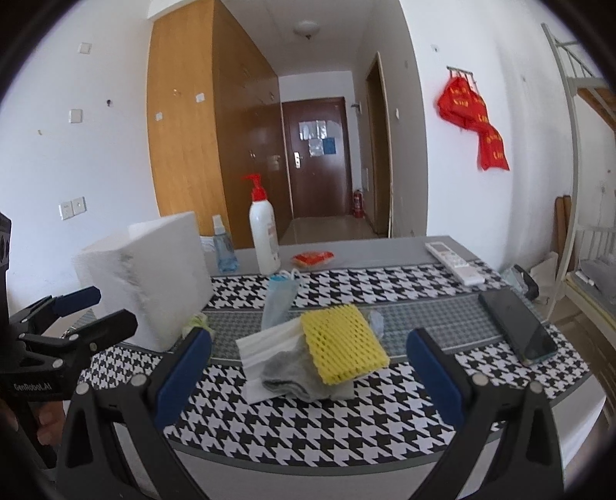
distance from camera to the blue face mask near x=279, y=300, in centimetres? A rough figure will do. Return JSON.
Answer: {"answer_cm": 27}
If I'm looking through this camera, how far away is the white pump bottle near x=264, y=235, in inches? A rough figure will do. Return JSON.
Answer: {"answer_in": 17}
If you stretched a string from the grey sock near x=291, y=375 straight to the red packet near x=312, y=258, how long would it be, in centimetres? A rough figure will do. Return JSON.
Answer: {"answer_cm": 29}
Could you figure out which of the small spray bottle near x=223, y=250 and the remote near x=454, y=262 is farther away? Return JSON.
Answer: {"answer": "small spray bottle"}
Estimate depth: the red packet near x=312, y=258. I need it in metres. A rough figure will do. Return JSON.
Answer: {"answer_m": 0.47}
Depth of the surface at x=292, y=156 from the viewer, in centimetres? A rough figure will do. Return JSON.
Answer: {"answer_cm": 357}
